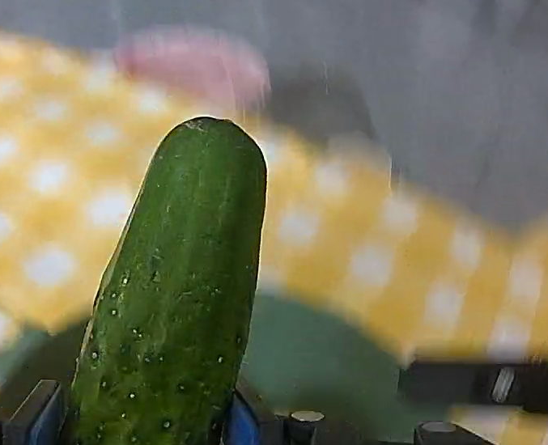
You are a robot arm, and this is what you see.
What is the Euclidean distance between the spot at (321, 57) and the spot at (182, 392), in inches?
Answer: 51.7 inches
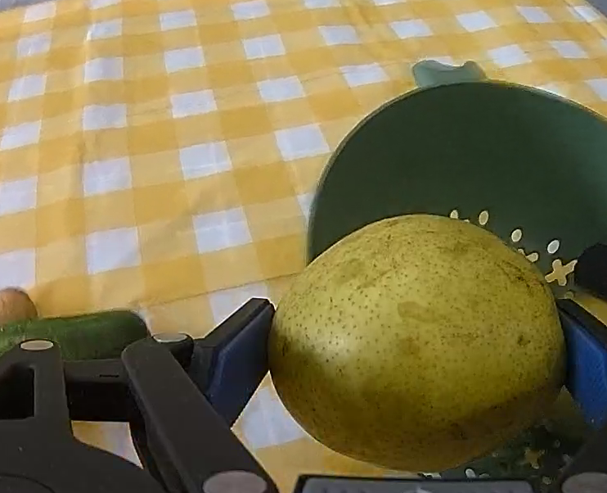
What is the Euclidean distance between the spot at (74, 209) and the spot at (32, 91), in inches?
Answer: 5.0 inches
